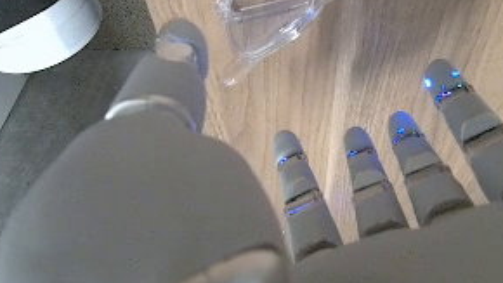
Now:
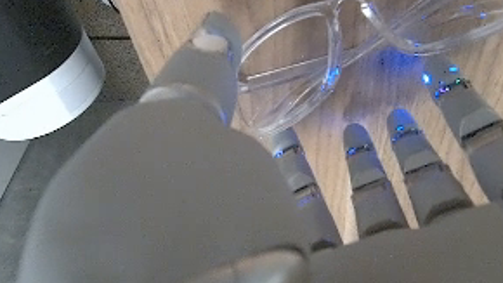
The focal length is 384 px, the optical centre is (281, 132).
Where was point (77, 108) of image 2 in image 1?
[74, 45]
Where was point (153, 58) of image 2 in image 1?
out of view
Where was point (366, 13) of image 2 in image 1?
out of view
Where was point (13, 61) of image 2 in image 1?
out of view
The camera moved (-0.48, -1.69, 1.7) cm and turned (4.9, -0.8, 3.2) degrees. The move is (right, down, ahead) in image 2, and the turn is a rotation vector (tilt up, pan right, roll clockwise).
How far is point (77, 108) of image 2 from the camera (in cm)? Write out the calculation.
In image 1: (74, 45)
Lens distortion: small, but non-square pixels can throw off triangulation
Depth by eye ≈ 47.1 cm
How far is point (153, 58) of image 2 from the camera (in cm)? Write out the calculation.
In image 1: out of view, so can't triangulate
Depth by eye ≈ 19.1 cm
